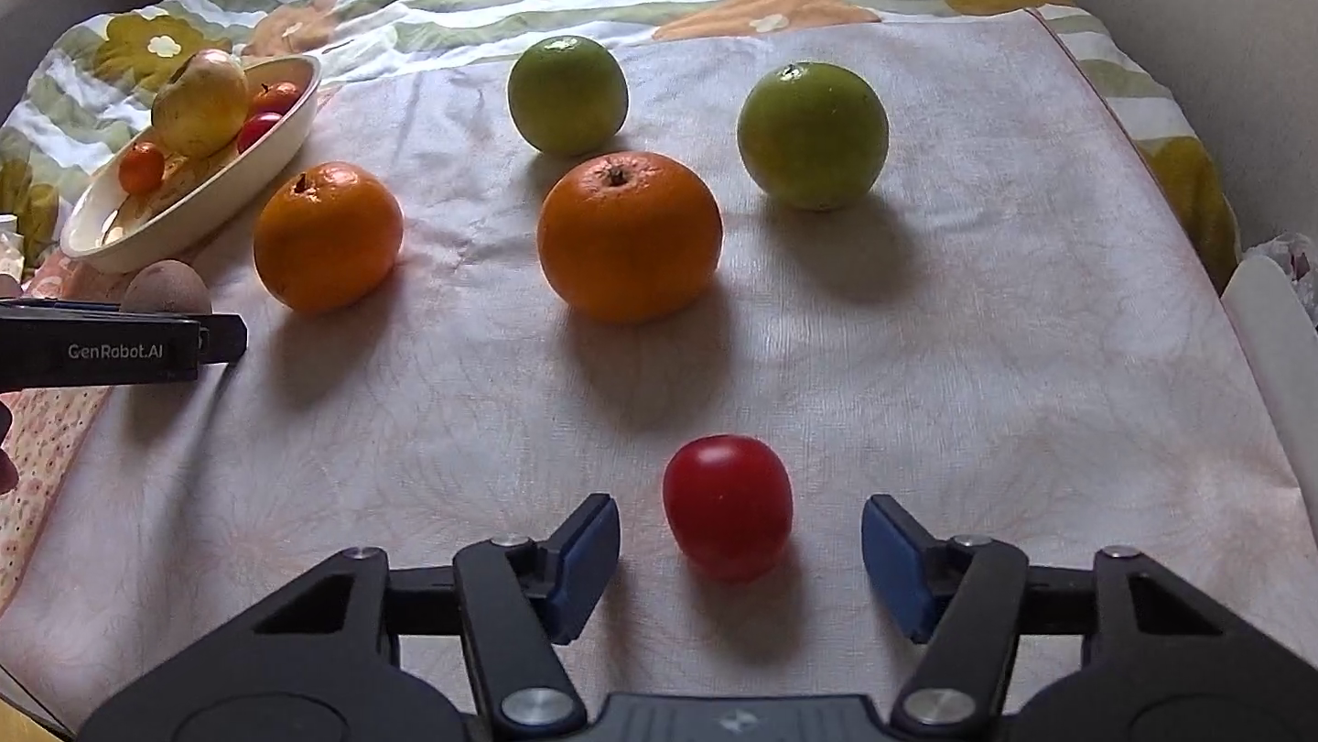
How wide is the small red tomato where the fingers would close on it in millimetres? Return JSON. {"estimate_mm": 30}
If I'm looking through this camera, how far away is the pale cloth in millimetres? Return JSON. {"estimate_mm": 201}
